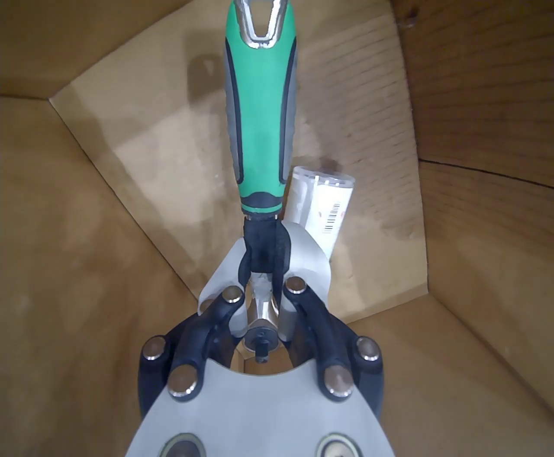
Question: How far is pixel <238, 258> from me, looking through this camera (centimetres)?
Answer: 10.5

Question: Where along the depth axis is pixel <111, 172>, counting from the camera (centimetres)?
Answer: 14.5

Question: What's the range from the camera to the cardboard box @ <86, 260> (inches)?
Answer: 4.4

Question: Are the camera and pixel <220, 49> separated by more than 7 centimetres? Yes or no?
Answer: Yes

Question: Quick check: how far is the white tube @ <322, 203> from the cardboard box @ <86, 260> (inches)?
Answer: 5.5

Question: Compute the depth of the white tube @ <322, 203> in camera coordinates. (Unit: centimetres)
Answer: 13.4

